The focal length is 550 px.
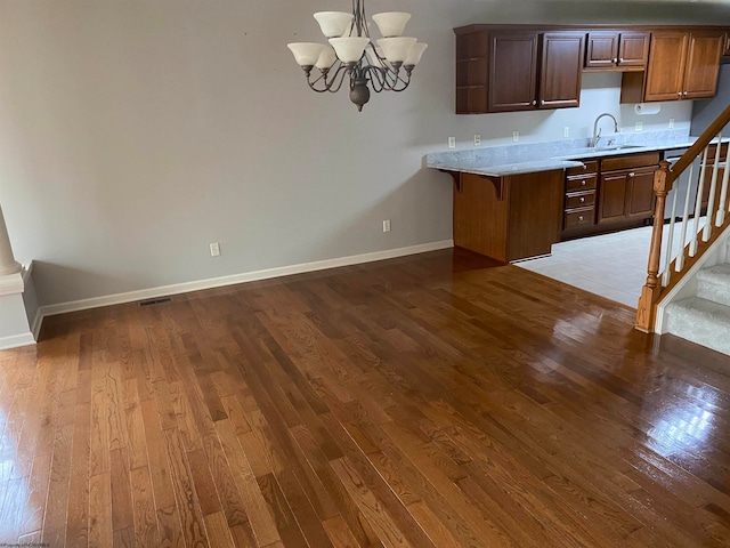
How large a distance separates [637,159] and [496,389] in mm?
4233

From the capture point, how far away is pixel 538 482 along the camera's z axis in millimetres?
2262

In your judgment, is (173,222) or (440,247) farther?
(440,247)

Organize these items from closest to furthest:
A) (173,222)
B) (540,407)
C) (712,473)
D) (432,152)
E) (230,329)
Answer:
(712,473)
(540,407)
(230,329)
(173,222)
(432,152)

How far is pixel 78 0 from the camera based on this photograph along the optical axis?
13.1 feet

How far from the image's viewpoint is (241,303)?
176 inches

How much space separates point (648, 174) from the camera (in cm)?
618

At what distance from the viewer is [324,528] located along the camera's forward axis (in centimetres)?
207

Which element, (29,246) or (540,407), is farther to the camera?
(29,246)

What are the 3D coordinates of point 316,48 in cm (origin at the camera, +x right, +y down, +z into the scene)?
(-24, -111, 272)

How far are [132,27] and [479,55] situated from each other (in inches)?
119

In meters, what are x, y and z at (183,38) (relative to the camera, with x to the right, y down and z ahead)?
(-1.42, -1.84, 4.32)

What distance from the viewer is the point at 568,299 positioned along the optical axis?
426cm

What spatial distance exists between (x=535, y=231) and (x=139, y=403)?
379cm

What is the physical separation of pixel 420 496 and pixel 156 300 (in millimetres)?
3172

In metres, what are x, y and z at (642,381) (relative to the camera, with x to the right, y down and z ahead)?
(1.52, 0.59, 3.01)

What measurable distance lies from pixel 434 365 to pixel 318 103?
274cm

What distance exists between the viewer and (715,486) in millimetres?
2199

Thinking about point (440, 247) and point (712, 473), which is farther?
point (440, 247)

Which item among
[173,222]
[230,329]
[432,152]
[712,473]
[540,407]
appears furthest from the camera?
[432,152]

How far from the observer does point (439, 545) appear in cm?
196

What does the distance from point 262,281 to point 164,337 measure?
51.2 inches

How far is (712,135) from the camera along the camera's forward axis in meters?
3.45
